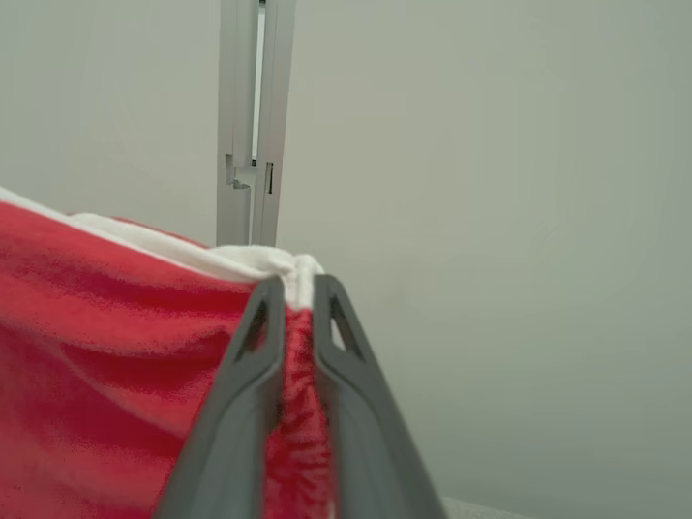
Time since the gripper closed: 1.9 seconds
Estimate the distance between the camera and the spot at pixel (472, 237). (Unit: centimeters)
50.5
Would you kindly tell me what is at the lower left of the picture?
It is a piece of red fabric with a white edge.
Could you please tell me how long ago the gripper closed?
The gripper closed 1.9 seconds ago.
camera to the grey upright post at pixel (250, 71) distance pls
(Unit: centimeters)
48.4
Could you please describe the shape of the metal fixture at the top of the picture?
It is a long, narrow, straight upright strip with a slot running along part of it.
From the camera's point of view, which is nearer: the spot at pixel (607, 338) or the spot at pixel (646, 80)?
spot at pixel (646, 80)
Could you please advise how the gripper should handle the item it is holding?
Keep a gentle but steady pinch on its edge and move slowly, so the soft fabric doesn't slip or snag.
